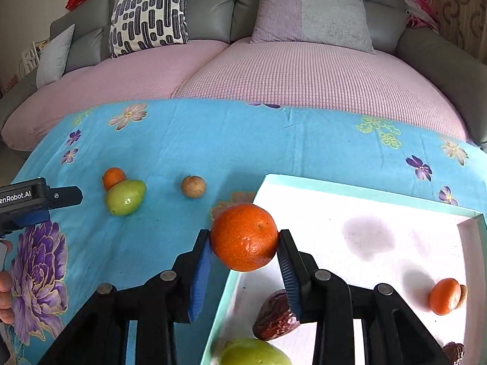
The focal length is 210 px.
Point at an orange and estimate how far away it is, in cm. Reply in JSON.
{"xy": [244, 234], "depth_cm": 10.5}
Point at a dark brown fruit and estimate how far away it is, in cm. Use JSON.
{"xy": [275, 321], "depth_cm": 11.7}
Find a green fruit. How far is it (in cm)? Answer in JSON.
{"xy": [125, 196], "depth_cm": 20.6}
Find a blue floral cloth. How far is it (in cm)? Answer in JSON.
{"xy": [226, 143], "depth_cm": 27.6}
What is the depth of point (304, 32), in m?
0.519
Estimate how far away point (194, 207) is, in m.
0.219
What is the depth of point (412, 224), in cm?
17.3
